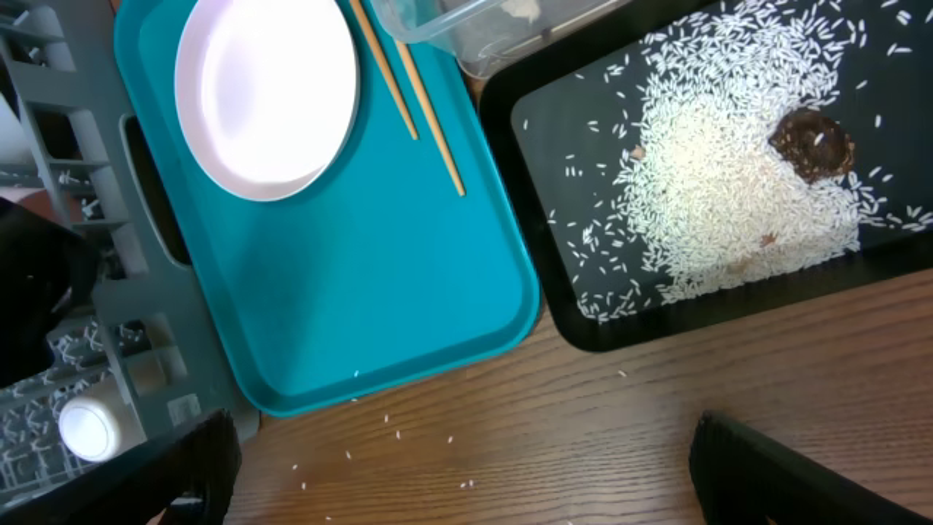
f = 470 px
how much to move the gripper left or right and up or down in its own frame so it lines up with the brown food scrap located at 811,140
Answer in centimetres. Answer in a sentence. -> The sideways and vertical offset from the gripper's axis to the brown food scrap located at 811,140 is 19.7 cm right and 2.3 cm up.
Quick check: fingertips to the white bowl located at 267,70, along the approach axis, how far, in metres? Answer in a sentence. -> The gripper's remaining advance to be level with the white bowl located at 267,70 is 0.349 m.
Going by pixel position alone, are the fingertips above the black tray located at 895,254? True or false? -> False.
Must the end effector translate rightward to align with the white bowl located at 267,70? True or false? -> false
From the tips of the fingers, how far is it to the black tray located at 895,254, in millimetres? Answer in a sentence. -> The distance from the fingertips to the black tray located at 895,254 is 290 mm.
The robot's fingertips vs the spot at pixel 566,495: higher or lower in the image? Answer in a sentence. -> The robot's fingertips are higher in the image.
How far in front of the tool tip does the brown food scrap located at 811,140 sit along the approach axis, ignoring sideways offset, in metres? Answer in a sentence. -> For the fingertips to be even with the brown food scrap located at 811,140, the arm must advance 0.200 m.
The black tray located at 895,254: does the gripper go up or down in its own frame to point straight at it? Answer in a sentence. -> For pointing at the black tray located at 895,254, the required vertical shift in the end effector's frame is down.
